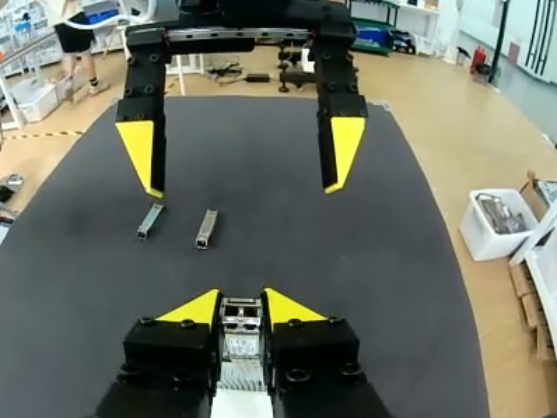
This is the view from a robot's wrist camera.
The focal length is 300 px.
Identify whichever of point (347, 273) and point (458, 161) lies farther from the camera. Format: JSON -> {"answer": "point (458, 161)"}
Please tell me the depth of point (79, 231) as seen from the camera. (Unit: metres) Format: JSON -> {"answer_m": 0.354}
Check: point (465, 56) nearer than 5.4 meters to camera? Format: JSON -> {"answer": true}
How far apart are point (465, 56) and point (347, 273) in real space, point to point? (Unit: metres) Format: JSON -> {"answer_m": 4.336}
